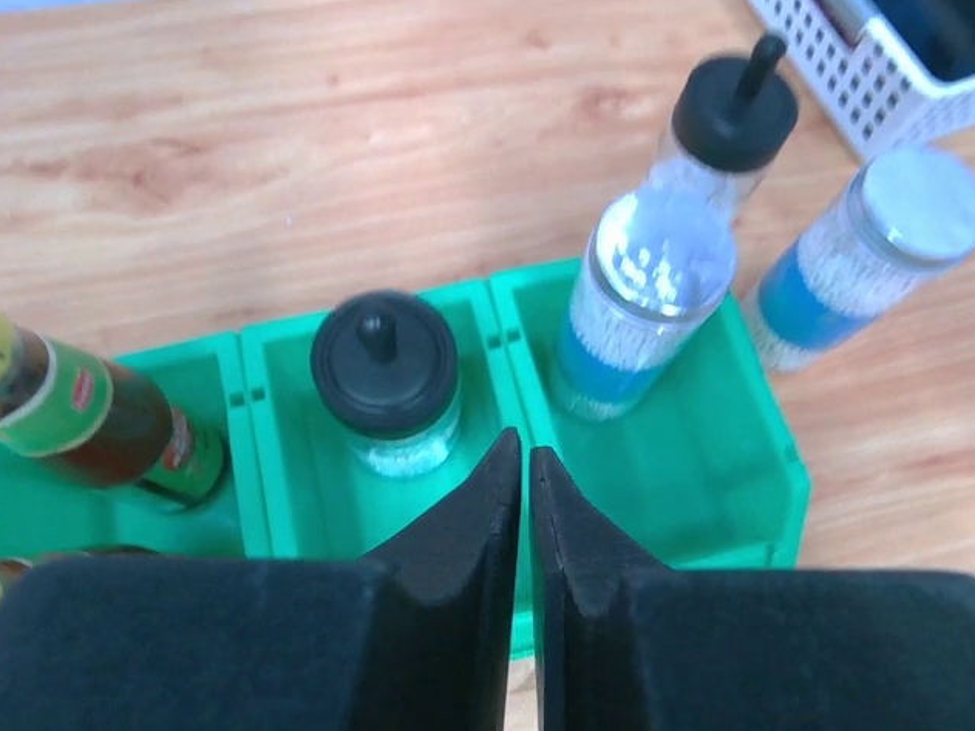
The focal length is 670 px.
> From the camera, how far is the black knob lid at (734, 110)? Tell me briefly.
Close to 34.0 cm.
> The black knob lid at (734, 110), left or right of the fingertips, and how much? Tell me briefly.
Estimate: 10.3 cm right.
